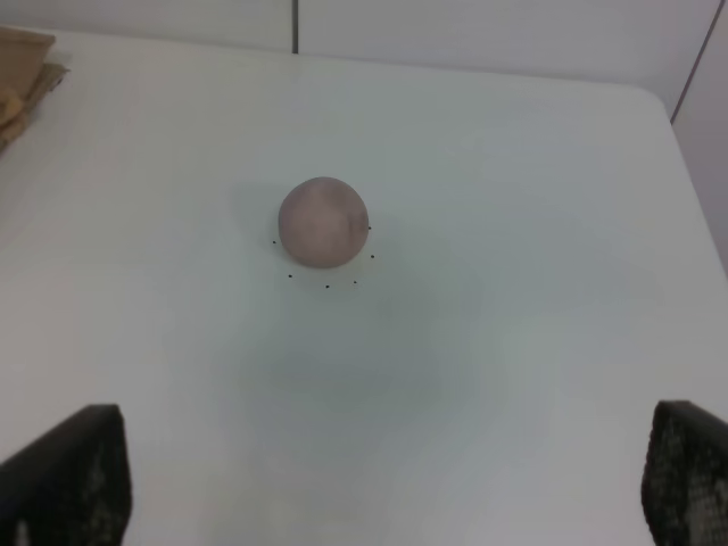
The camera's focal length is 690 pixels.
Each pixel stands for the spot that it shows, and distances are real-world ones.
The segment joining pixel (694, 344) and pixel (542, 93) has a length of 30.0 cm.
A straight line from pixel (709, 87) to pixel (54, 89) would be 61.7 cm long.
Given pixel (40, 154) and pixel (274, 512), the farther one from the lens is pixel (40, 154).
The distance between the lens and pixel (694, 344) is 48.2 cm.
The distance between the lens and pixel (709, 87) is 68.2 cm.
